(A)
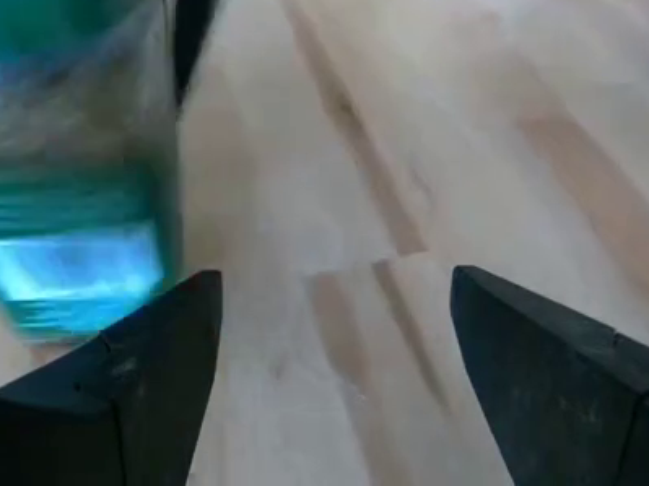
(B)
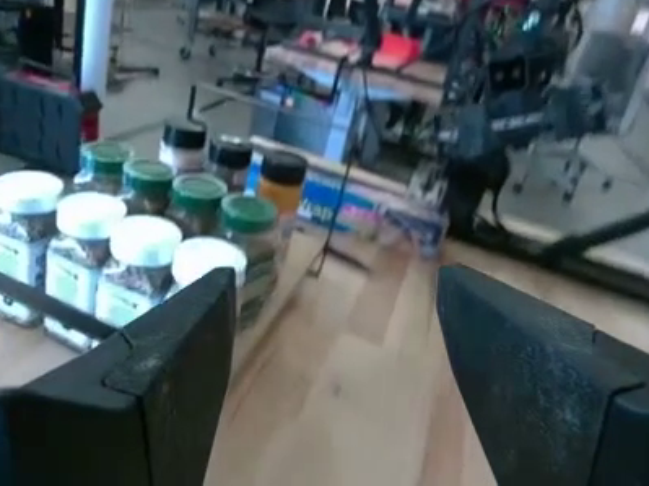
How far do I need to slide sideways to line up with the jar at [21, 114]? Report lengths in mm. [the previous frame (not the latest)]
Left by 48 millimeters.

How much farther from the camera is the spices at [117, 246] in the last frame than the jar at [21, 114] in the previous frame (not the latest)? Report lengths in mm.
247 millimeters.

